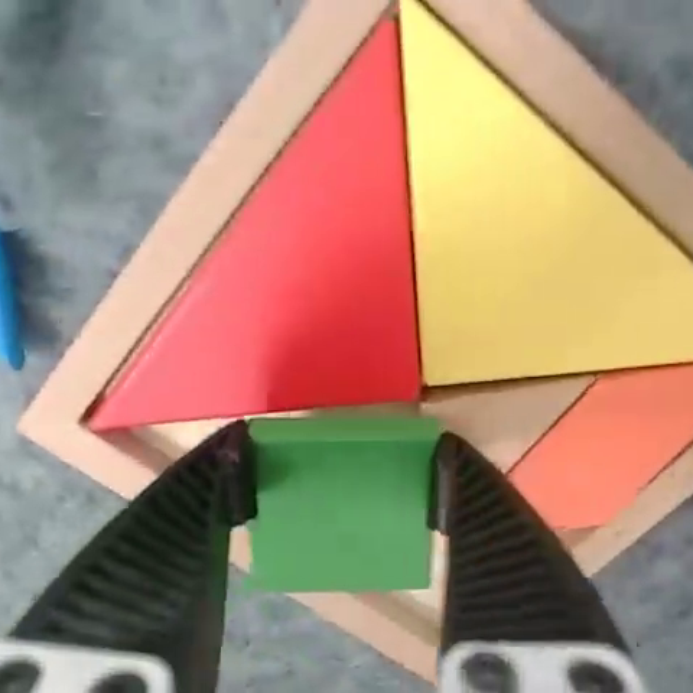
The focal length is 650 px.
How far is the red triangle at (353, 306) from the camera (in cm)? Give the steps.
Actual size ≈ 4.2 cm
Endpoints: (234, 219), (418, 354)
Size in the image = √((418 - 234)² + (354 - 219)²) = 228 px
Distance = focal length × actual size / size in the image = 650 × 4.2 / 228 = 12.0 cm
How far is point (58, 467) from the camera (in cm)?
14.9
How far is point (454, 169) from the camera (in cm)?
11.1
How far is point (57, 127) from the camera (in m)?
0.12
